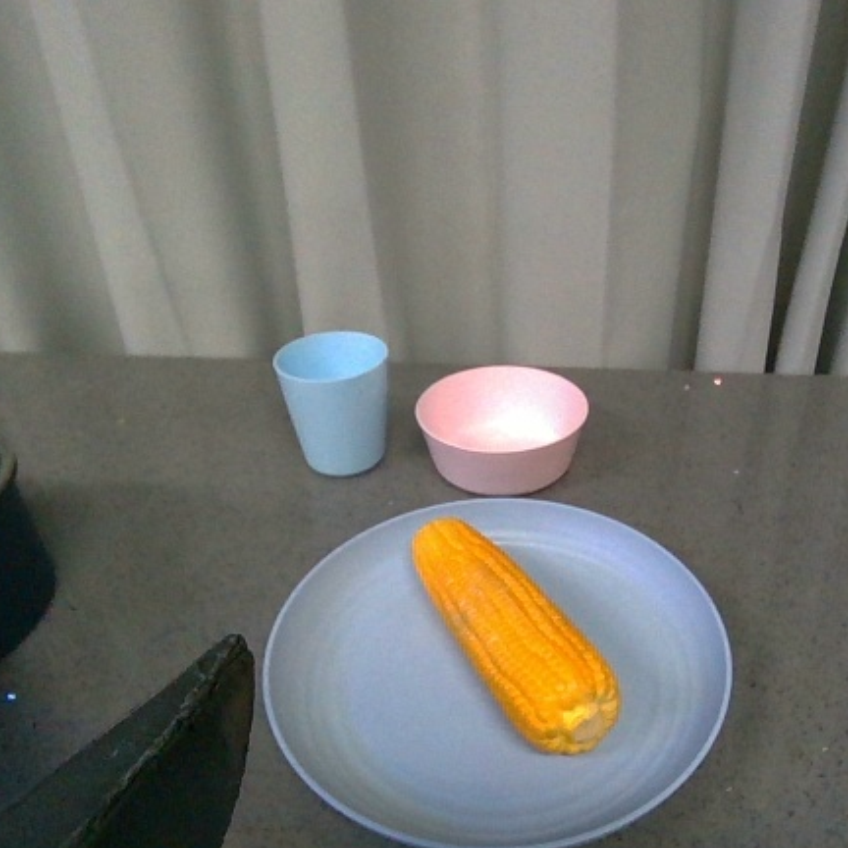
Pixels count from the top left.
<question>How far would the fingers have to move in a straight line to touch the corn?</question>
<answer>Roughly 248mm</answer>
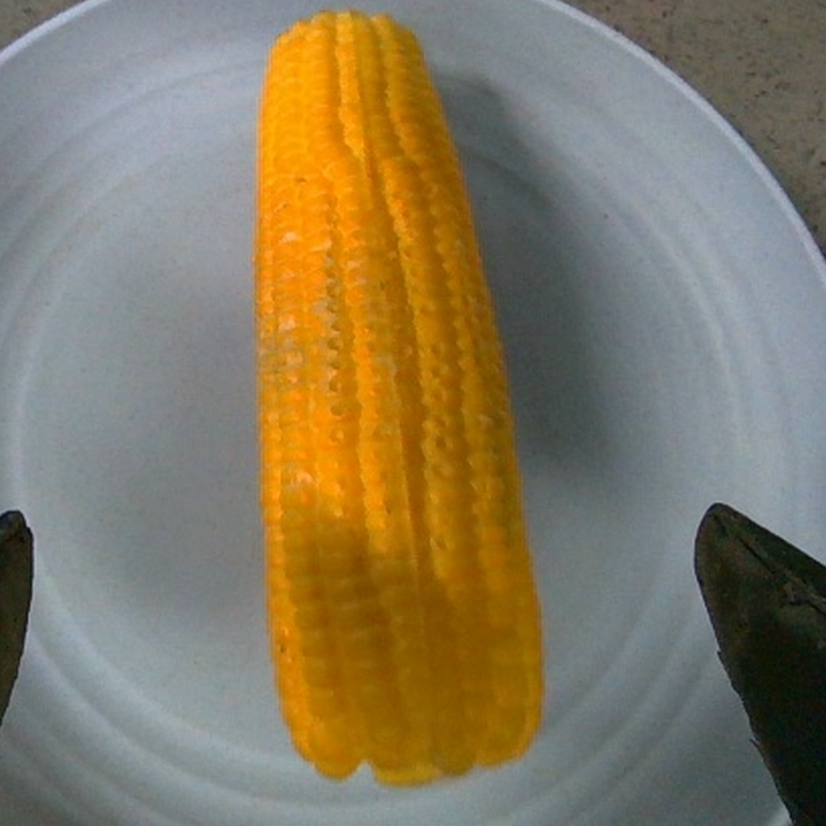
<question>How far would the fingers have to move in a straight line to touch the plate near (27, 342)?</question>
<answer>Roughly 112mm</answer>
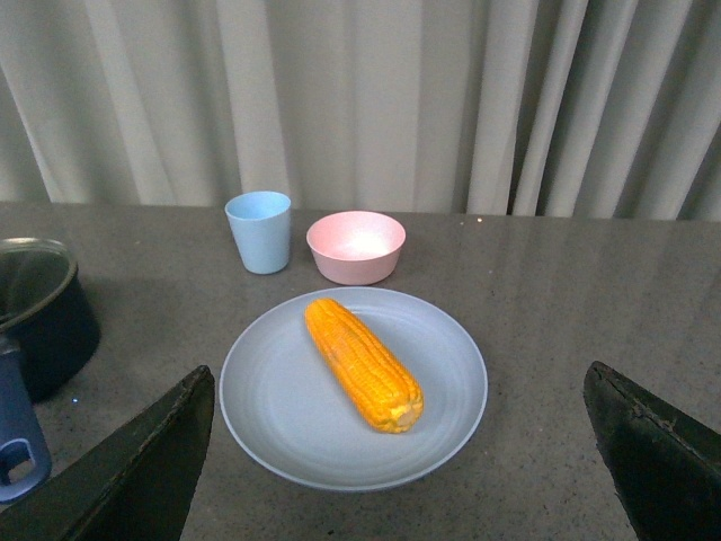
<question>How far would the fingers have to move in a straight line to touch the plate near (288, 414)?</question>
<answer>Roughly 298mm</answer>
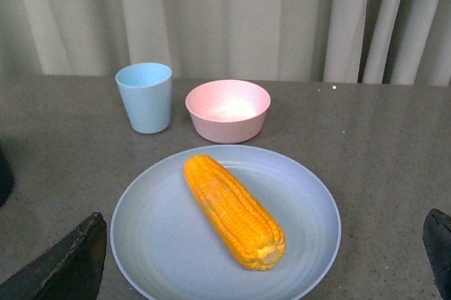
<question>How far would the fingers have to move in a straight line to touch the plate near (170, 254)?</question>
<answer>Roughly 297mm</answer>
